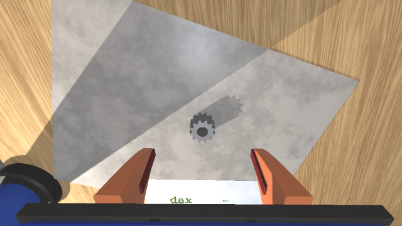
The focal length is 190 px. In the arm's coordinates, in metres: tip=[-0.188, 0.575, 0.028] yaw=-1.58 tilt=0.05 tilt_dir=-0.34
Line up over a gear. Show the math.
Gear: at (202, 131)
Where the gripper would land: (201, 91)
Error right in the picture ≈ 0.001 m
Error up in the picture ≈ -0.049 m
Picture right, in the arm's axes = (cos(yaw), sin(yaw)) = (cos(-1.58), sin(-1.58)) = (-0.009, -1.000)
Picture up, in the arm's axes = (-sin(yaw), cos(yaw)) = (1.000, -0.009)
Move = error right * picture right + error up * picture up = 0.001 * (-0.009, -1.000) + (-0.049) * (1.000, -0.009) = (-0.049, -0.001) m
Goal = tip + move = (-0.188, 0.575) + (-0.049, -0.001) = (-0.237, 0.574) m
Length of the move = sqrt((-0.049)^2 + (-0.001)^2) = 0.049 m
Lined up already (within 0.02 m)? 0.049 >= 0.02, so no
